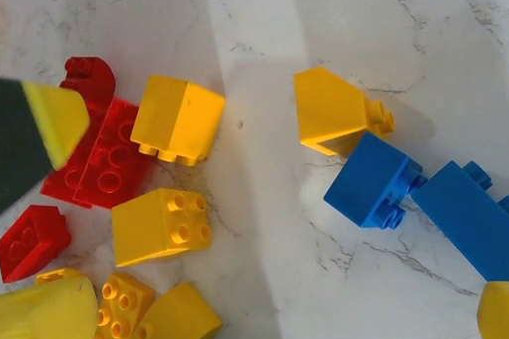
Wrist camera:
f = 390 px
From the gripper's point of view, is the blue lego located at (379, 174) more than 1 centimeter off center from its aim line? Return JSON.

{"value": true}

If the yellow lego brick located at (161, 223) marks the destination, how far should the blue lego located at (379, 174) travel left/right, up/down and forward/back as the camera sees it? Give it in cm. Count right and down and forward as positive. Return JSON.

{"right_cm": -9.5, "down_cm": 2.7, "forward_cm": 4.9}

